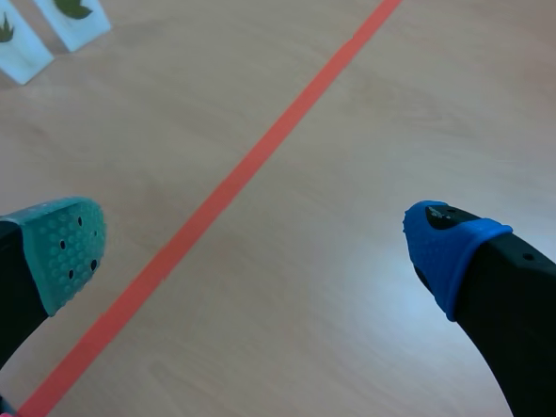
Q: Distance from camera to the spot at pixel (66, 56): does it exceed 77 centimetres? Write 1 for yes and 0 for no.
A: 0
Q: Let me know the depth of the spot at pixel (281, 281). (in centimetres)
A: Approx. 30.8 centimetres.
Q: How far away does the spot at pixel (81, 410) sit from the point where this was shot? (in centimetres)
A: Approx. 27.4 centimetres.
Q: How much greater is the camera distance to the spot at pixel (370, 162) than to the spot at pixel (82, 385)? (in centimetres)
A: Approx. 7.2 centimetres.
